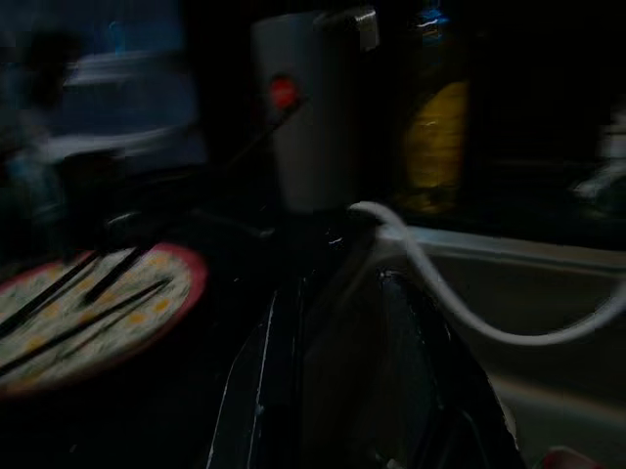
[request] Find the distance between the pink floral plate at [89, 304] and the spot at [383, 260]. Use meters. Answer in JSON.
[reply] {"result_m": 0.312}
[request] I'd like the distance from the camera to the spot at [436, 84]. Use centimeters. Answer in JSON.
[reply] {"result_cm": 44.5}
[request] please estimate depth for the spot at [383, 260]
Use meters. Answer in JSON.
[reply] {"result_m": 0.470}
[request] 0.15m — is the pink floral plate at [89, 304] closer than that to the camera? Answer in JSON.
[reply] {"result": false}
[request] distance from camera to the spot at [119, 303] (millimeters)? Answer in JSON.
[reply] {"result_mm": 348}
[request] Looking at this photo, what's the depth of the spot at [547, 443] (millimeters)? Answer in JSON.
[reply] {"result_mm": 424}
